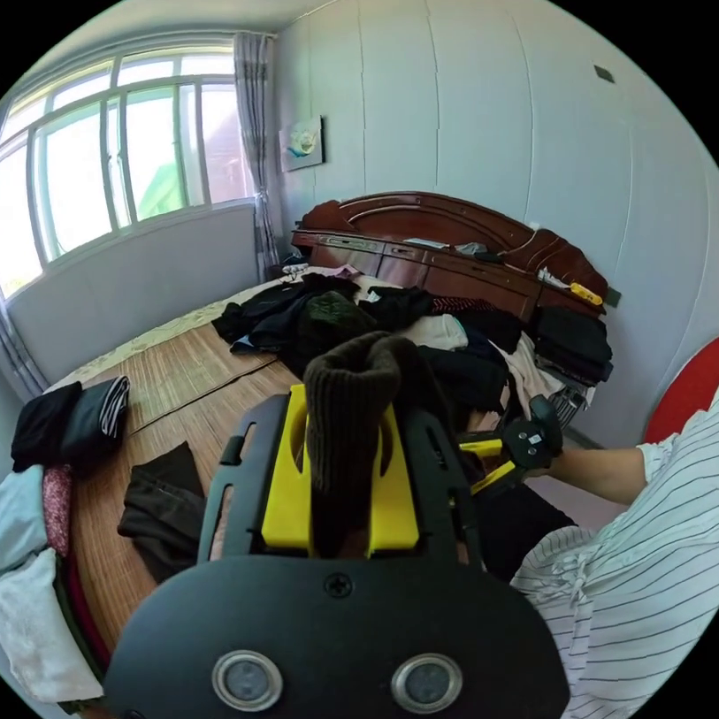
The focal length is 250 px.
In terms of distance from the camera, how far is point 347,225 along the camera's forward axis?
2038 mm

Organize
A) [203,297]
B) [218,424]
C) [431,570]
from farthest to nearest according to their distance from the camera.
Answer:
[203,297]
[218,424]
[431,570]

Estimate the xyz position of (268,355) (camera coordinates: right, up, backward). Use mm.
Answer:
(-406, 26, -1065)

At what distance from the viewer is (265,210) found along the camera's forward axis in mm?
2417

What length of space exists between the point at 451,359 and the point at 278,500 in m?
0.86

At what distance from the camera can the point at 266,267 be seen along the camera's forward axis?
267.3 cm

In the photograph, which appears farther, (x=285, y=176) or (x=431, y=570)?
(x=285, y=176)

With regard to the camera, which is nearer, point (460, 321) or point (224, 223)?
point (460, 321)

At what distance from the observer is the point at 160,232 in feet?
5.48

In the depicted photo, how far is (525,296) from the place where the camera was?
122.4 centimetres

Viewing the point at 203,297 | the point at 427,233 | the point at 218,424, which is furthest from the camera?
the point at 203,297

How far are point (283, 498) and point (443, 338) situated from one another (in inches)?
43.00

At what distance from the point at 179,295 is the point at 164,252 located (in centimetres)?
46.1

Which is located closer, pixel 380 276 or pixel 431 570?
pixel 431 570

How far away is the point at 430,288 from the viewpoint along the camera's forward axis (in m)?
1.57

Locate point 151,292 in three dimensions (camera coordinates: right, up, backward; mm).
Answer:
(-1895, 694, -1771)

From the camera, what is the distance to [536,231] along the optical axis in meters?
1.17

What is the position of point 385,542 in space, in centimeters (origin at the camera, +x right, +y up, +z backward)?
(0.8, -4.9, -5.5)

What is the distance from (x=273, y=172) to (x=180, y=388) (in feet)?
8.84

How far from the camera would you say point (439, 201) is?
58.67 inches

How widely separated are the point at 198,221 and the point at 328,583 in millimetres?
2846

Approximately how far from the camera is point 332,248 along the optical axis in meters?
2.06

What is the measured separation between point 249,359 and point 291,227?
223.8cm
